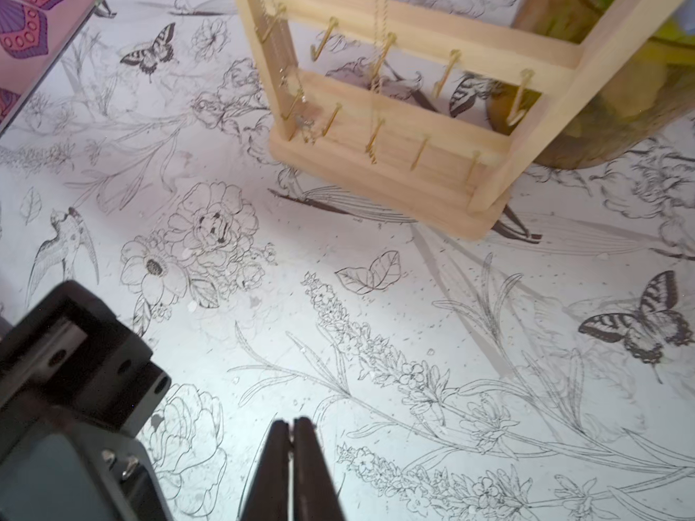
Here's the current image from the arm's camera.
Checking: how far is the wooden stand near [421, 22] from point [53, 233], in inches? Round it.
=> 18
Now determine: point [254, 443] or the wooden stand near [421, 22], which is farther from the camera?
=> point [254, 443]
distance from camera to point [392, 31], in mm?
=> 219
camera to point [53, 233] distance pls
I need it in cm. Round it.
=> 39
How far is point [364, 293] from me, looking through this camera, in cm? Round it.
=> 37
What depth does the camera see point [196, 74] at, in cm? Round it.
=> 42
